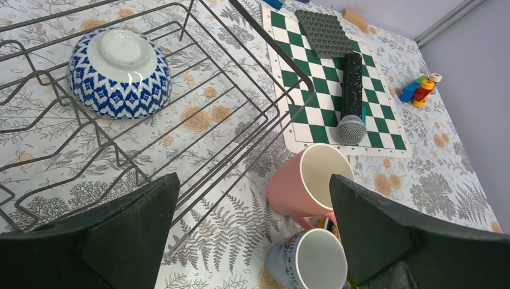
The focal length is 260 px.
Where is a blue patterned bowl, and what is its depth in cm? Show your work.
Pixel: (119, 80)
Edge pixels: (119, 29), (119, 118)
Size in the image = 118 - 29 = 89 px
True size ~ 9.7 cm
Distance = focal length * true size / size in the image = 260 * 9.7 / 89 = 28.3 cm
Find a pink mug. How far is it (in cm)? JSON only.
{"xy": [298, 186], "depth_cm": 28.9}
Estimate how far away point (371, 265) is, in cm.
9.4
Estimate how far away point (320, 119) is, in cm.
48.2
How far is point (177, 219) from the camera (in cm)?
30.4
